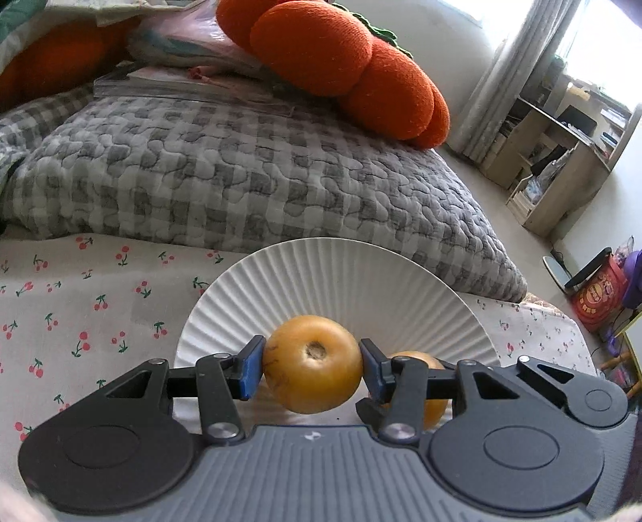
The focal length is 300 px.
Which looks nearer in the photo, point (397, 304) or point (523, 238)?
point (397, 304)

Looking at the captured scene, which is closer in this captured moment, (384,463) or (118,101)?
(384,463)

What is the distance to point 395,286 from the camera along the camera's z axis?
0.220m

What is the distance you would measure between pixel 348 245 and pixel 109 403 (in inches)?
7.31

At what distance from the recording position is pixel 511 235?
1.391m

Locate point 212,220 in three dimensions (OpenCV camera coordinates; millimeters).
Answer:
(-77, -41, 219)

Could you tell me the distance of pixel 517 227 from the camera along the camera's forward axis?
59.32 inches

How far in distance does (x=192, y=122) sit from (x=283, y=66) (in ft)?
0.357

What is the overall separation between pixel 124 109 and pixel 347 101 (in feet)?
0.774

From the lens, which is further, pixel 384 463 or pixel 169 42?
pixel 169 42

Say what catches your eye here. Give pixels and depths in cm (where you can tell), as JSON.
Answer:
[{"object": "window", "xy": [598, 36]}, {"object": "white plate", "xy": [361, 281], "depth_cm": 21.6}]

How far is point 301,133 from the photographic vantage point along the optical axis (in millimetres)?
271

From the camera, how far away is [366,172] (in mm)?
260

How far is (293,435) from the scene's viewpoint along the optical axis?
6.0 centimetres

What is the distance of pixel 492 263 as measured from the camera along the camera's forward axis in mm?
291

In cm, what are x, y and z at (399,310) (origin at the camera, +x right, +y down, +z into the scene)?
(6.5, 2.7, 21.6)

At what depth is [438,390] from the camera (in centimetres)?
9.1

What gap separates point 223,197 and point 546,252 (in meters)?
1.940
